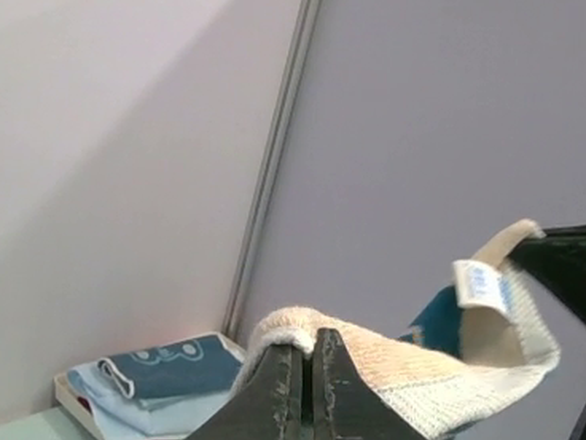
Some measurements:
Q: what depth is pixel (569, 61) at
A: Depth: 34.1 in.
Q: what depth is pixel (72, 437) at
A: Depth: 38.4 in.
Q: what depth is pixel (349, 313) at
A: Depth: 44.9 in.
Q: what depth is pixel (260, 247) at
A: Depth: 49.6 in.
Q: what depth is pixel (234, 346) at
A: Depth: 49.0 in.
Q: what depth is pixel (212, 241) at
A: Depth: 46.8 in.
